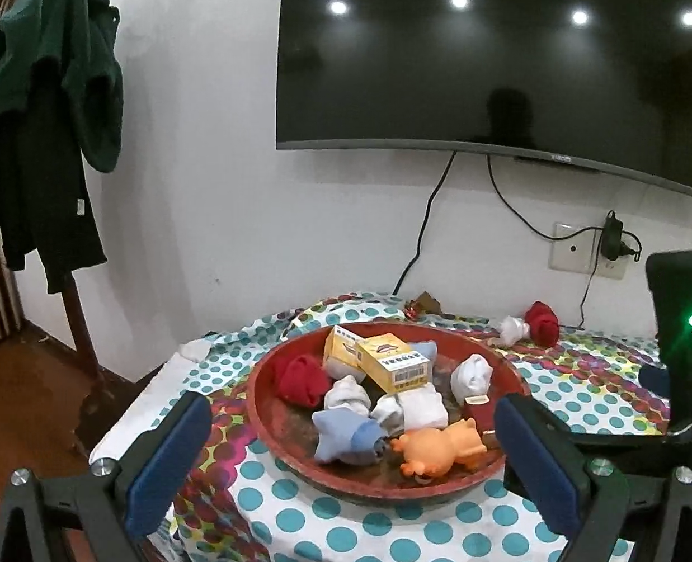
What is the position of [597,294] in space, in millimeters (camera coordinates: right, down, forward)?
(492, 24, 543)

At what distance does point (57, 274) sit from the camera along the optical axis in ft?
2.044

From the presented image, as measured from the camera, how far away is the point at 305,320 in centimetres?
61.1

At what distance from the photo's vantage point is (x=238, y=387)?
433mm

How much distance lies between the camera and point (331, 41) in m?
0.480

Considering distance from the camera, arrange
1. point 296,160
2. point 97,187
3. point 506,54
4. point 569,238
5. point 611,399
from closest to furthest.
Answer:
point 611,399
point 506,54
point 569,238
point 296,160
point 97,187

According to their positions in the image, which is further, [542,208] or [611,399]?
[542,208]

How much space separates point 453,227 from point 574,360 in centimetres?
32.3

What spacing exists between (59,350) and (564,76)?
213.5cm

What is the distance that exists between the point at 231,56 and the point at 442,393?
803mm

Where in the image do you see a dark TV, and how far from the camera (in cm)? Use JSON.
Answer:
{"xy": [514, 56], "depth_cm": 39.6}

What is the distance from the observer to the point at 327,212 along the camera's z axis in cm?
68.7

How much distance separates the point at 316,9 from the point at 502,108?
14.19 inches

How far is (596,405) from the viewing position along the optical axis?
1.167 ft

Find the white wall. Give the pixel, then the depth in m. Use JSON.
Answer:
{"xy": [201, 184], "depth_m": 0.772}

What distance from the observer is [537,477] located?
72mm

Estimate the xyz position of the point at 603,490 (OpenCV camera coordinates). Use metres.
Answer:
(0.058, 0.047, 0.050)

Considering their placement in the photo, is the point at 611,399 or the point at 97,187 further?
the point at 97,187

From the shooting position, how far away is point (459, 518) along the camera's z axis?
0.761 feet
